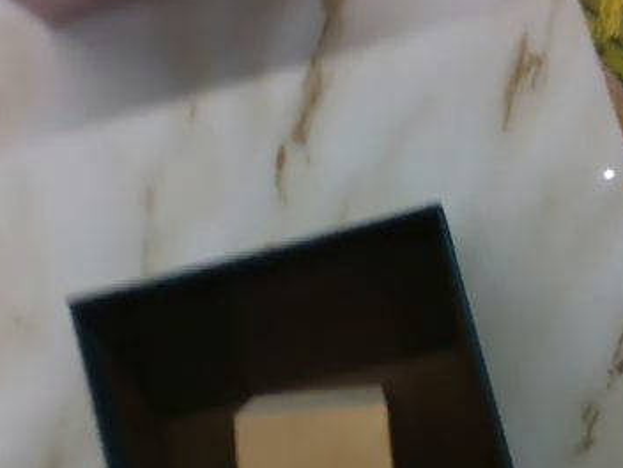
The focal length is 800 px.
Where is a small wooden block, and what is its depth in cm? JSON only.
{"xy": [312, 435], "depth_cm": 30.5}
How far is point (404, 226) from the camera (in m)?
0.32
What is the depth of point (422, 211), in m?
0.30
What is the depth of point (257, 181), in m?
0.37
